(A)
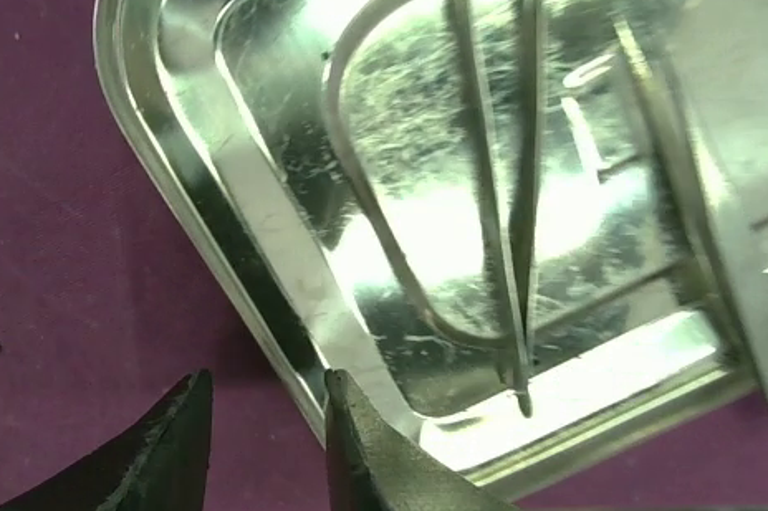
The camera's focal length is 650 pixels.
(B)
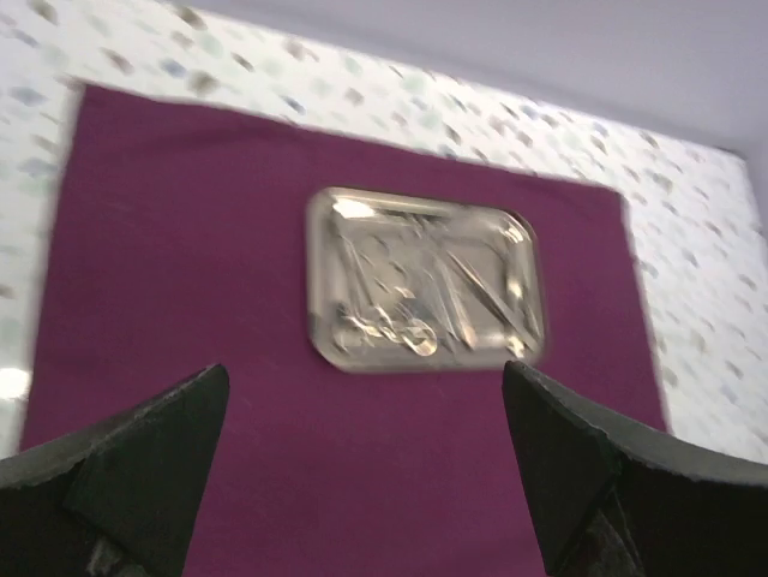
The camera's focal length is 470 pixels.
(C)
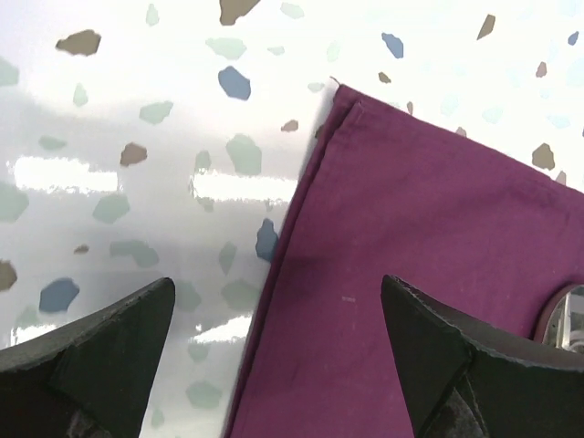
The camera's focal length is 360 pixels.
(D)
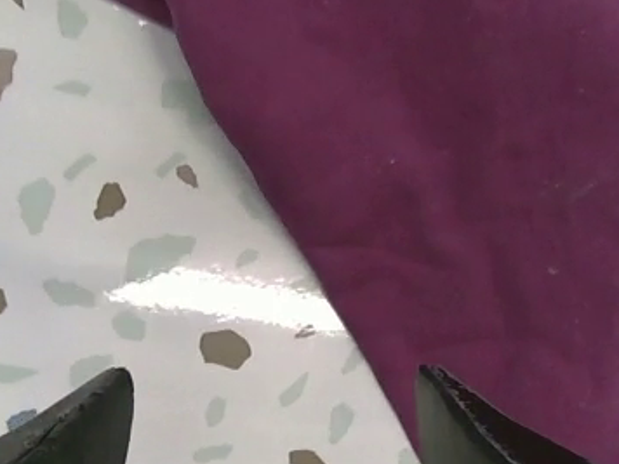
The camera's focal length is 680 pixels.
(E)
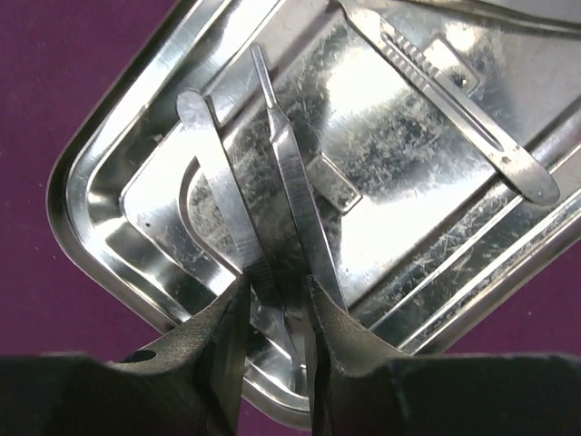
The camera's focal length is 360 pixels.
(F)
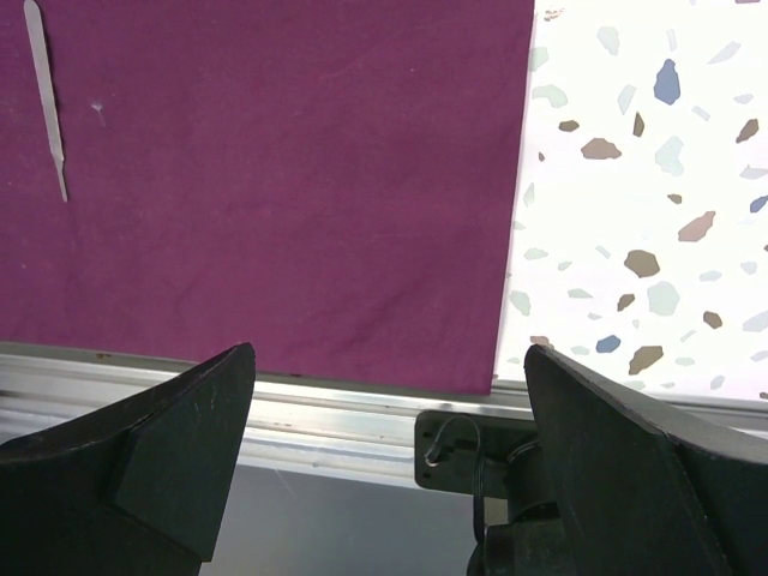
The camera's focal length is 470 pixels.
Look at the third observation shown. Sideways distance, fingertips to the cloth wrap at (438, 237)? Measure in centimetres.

8.8 cm to the right

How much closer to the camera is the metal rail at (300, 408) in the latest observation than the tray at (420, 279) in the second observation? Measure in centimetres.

6.9 cm

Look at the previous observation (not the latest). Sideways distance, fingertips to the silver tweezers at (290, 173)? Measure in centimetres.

0.6 cm to the right

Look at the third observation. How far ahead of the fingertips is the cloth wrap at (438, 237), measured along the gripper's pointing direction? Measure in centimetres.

~4.6 cm

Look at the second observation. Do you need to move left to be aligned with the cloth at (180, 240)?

Yes

